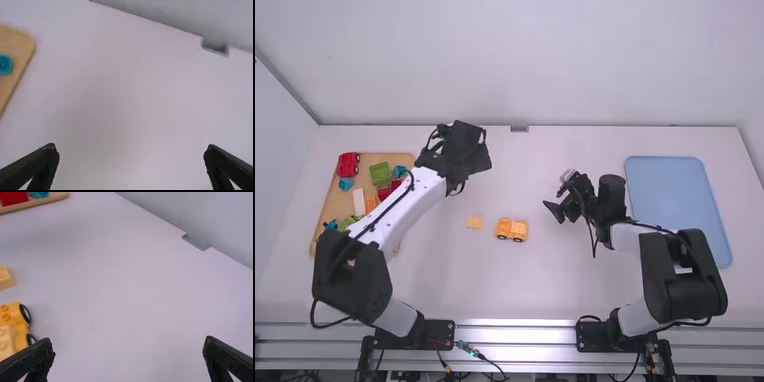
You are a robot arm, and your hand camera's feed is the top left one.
Give the straight-line distance between the blue block at column 4, row 64 and the tool tip.
1. 0.191 m
2. 0.302 m
2
